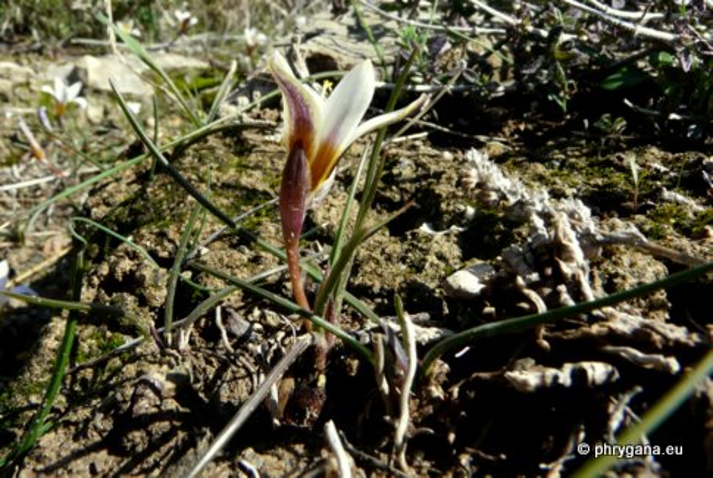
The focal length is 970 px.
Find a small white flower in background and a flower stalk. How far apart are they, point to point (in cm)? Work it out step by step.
Small white flower in background: at (65, 96), depth ≈ 49.3 cm
Flower stalk: at (319, 144), depth ≈ 22.1 cm
Gap across the image ≈ 14.9 cm
Depth gap = 49.3 - 22.1 = 27.2 cm
Distance = √(gap across the image² + depth gap²) = √(14.9² + 27.2²) = 31.0 cm
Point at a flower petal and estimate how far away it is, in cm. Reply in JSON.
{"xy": [341, 119], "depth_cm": 21.7}
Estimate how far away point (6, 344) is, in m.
0.385
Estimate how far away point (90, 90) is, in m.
0.591
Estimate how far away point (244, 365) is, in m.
0.242
